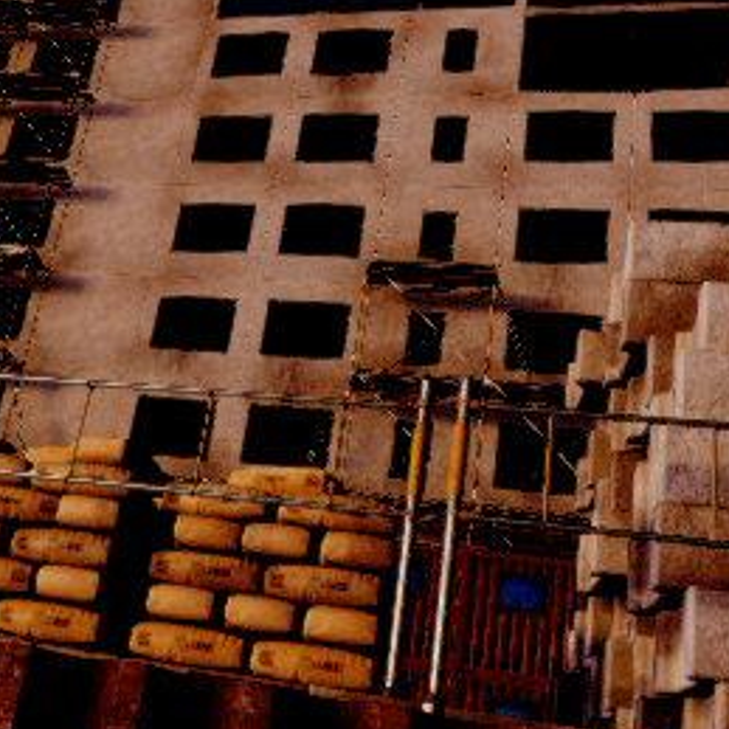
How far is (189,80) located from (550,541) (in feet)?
74.4

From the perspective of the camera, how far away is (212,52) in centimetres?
3751

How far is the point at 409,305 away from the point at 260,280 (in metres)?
5.31

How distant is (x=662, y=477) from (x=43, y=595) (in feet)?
9.98

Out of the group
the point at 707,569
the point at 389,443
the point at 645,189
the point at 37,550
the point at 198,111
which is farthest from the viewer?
the point at 198,111

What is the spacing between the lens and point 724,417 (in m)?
4.39

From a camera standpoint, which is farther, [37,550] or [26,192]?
[26,192]

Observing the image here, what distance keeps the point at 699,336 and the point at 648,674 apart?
174cm

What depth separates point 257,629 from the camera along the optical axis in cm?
438

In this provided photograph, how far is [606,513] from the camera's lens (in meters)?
5.49

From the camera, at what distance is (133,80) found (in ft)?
122

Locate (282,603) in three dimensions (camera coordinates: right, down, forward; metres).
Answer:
(-0.42, 1.21, 4.44)

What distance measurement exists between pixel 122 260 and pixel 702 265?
30041 millimetres

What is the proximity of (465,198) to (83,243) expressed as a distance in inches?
551

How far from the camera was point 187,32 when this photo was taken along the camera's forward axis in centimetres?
3812

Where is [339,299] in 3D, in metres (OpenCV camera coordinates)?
(-1.07, -2.13, 31.92)

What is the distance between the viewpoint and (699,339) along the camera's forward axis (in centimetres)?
467

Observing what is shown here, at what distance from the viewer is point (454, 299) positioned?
31622mm

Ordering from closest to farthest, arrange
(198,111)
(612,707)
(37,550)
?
(37,550), (612,707), (198,111)

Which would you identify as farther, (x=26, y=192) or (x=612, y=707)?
(x=26, y=192)

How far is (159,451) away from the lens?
113 feet

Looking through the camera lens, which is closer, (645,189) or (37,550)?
(37,550)

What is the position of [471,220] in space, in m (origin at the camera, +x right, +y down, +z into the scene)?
(3.35, -4.73, 33.01)
